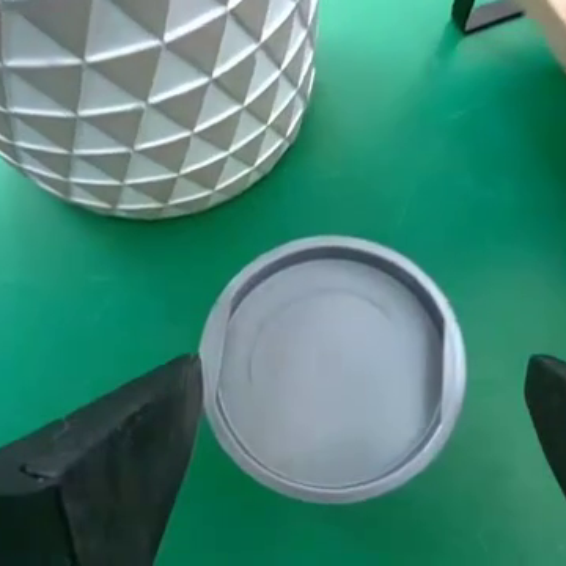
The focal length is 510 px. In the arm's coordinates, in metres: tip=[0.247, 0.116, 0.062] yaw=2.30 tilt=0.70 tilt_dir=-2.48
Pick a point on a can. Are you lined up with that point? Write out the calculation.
Can: at (335, 367)
Where the gripper would land if it went straight down: (360, 385)
Offset right in the picture ≈ -0.006 m
Offset up in the picture ≈ 0.004 m
Picture right, in the arm's axes = (cos(yaw), sin(yaw)) = (cos(2.30), sin(2.30)) = (-0.666, 0.746)
Picture up, in the arm's axes = (-sin(yaw), cos(yaw)) = (-0.746, -0.666)
Move = offset right × picture right + offset up × picture up = -0.006 × (-0.666, 0.746) + 0.004 × (-0.746, -0.666) = (0.001, -0.007) m
Goal = tip + move = (0.247, 0.116) + (0.001, -0.007) = (0.248, 0.109) m
Distance to move = √(0.001² + (-0.007)²) = 0.007 m
Lined up (within 0.02 m)? 0.007 < 0.02, so yes
